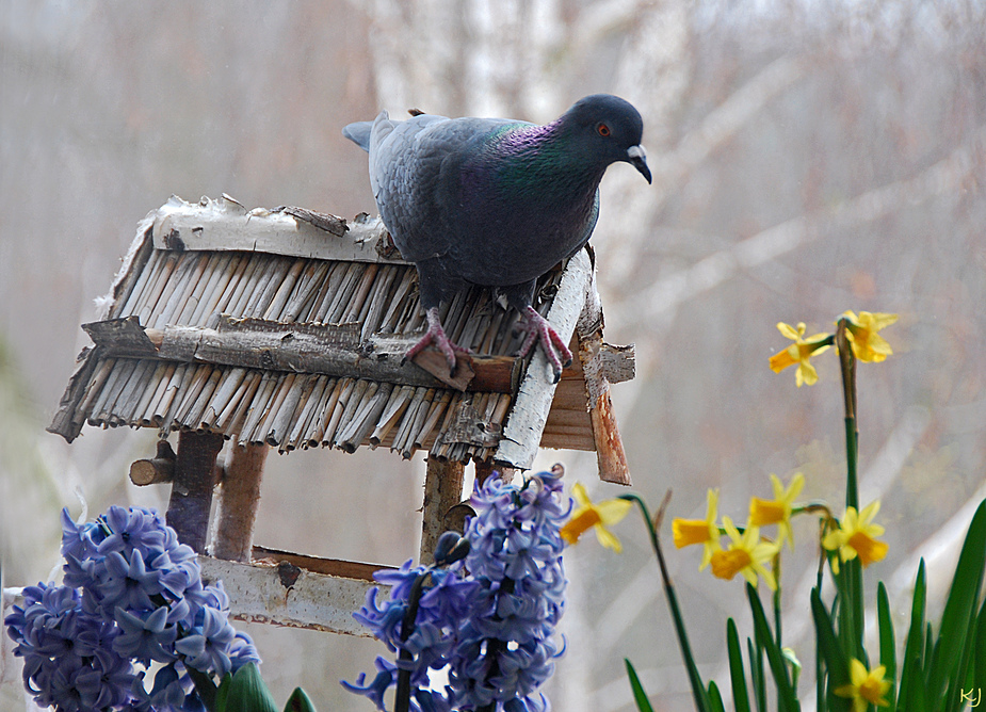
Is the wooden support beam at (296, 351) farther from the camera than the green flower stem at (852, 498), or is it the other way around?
The wooden support beam.

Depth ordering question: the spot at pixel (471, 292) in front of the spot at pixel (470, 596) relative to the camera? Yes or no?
No.

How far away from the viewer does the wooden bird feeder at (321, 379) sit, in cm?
85.7 centimetres.

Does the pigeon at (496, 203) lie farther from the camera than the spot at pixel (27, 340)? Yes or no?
No.

